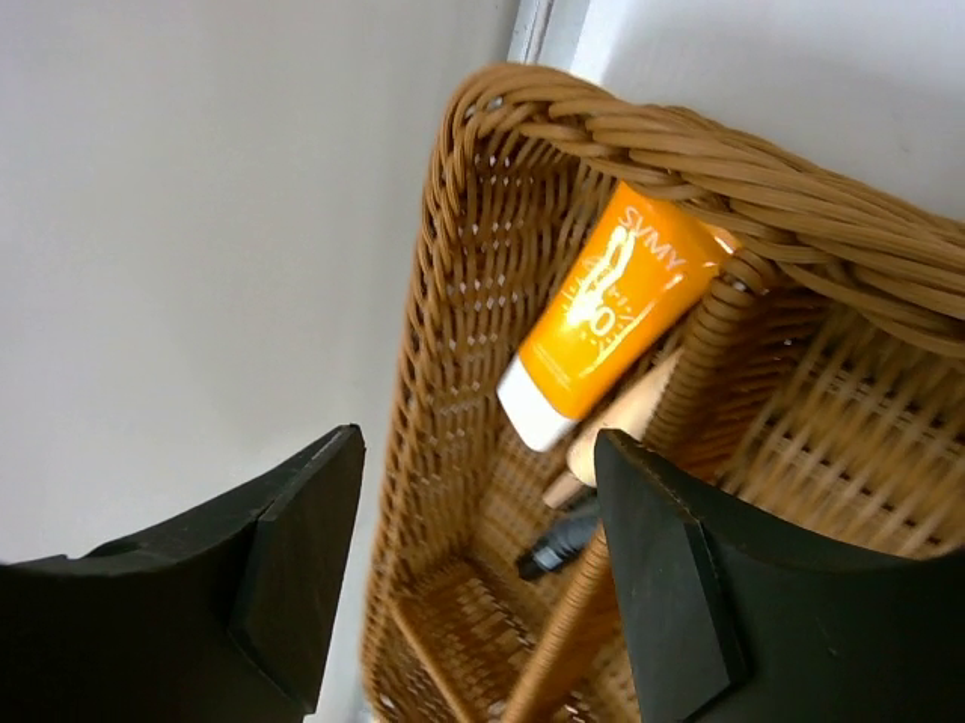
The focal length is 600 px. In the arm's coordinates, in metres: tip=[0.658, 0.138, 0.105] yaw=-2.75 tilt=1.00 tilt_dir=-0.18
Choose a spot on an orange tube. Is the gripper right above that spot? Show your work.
Orange tube: at (611, 309)
Where the gripper would land: (640, 378)
Error right in the image ≈ -0.010 m
Error up in the image ≈ 0.019 m
Image right, in the arm's axes = (cos(yaw), sin(yaw)) = (cos(-2.75), sin(-2.75)) = (-0.924, -0.382)
Image up, in the arm's axes = (-sin(yaw), cos(yaw)) = (0.382, -0.924)
Move = error right * image right + error up * image up = -0.010 * (-0.924, -0.382) + 0.019 * (0.382, -0.924) = (0.016, -0.014) m
New position = tip + move = (0.658, 0.138) + (0.016, -0.014) = (0.674, 0.124) m
Distance to move = sqrt(0.016^2 + (-0.014)^2) = 0.021 m
Lined up (within 0.02 m)? 0.021 >= 0.02, so no
